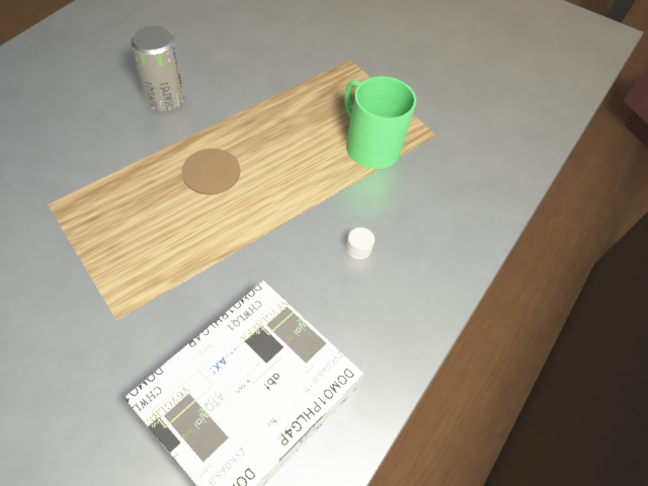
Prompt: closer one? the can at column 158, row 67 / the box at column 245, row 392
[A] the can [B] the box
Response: B

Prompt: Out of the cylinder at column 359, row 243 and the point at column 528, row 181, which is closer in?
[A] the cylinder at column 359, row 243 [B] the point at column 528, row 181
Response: A

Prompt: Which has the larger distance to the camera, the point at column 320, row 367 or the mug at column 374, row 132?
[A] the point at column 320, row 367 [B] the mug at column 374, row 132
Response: B

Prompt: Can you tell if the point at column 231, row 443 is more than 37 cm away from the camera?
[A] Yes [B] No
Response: A

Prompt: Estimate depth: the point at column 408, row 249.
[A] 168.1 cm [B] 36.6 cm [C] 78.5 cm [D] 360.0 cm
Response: C

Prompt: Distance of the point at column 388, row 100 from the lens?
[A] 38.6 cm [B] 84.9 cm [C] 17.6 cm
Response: B

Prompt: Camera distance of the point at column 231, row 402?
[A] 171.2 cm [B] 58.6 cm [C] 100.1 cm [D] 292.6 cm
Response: B

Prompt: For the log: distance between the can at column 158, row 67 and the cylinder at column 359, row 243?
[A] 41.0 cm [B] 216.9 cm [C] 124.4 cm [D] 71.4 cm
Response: A

